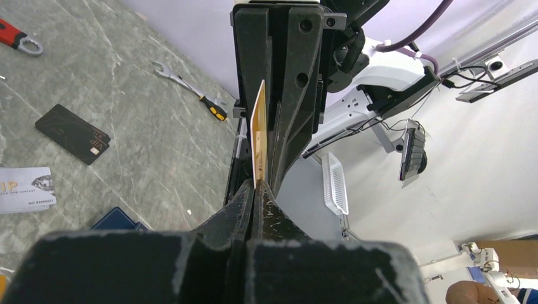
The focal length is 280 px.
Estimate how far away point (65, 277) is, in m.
0.03
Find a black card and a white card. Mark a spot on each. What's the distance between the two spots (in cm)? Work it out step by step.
Black card: at (58, 125), depth ≈ 40.7 cm
White card: at (26, 185), depth ≈ 34.2 cm
Gap in the image plane ≈ 8.4 cm
Depth gap = 40.7 − 34.2 = 6.5 cm
Distance = √(gap in the image plane² + depth gap²) = √(8.4² + 6.5²) = 10.6 cm
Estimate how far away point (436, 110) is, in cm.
112.5
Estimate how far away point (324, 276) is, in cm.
3.1
